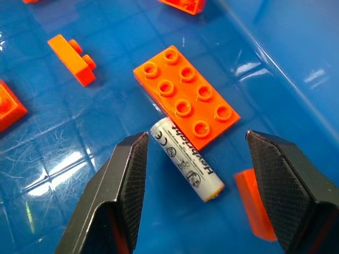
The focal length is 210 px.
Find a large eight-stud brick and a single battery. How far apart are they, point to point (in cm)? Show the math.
Large eight-stud brick: pixel (186, 96), depth ≈ 11.7 cm
Single battery: pixel (186, 160), depth ≈ 10.6 cm
Offset across the image ≈ 3.4 cm
Depth offset = 11.7 - 10.6 = 1.1 cm
Total distance = sqrt(offset across the image^2 + depth offset^2) = sqrt(3.4^2 + 1.1^2) = 3.6 cm
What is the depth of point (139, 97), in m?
0.131
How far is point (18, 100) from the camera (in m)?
0.131
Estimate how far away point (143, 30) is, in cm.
15.0
